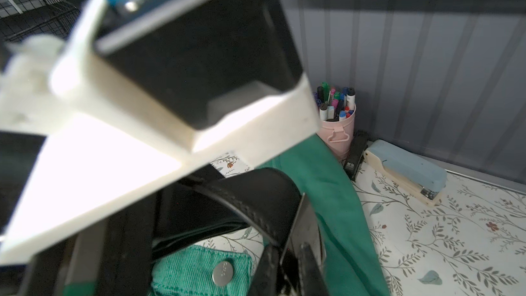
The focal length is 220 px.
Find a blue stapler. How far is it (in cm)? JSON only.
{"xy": [419, 177], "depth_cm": 38.2}
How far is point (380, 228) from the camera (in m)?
0.382
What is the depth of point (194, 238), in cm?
13.0
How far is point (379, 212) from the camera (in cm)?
40.1
